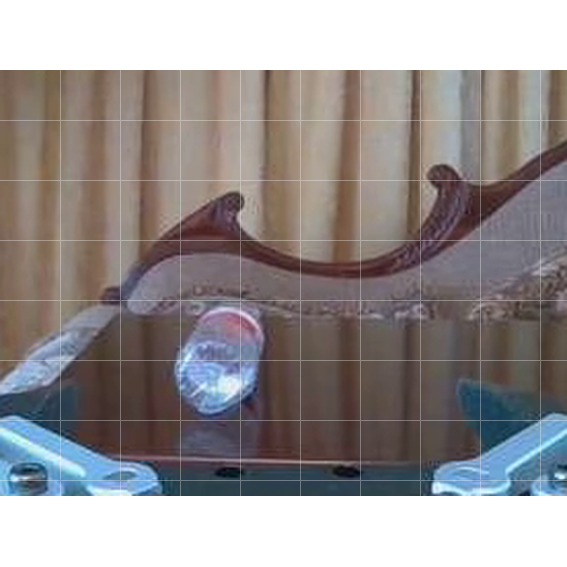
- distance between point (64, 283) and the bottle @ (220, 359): 2.17 m
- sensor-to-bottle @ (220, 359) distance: 0.64 m
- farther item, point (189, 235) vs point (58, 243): Point (58, 243)
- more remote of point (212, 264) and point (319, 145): Point (319, 145)
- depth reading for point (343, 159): 2.67 m
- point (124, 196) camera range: 2.65 m
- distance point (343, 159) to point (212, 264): 0.78 m
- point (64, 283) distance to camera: 2.70 m
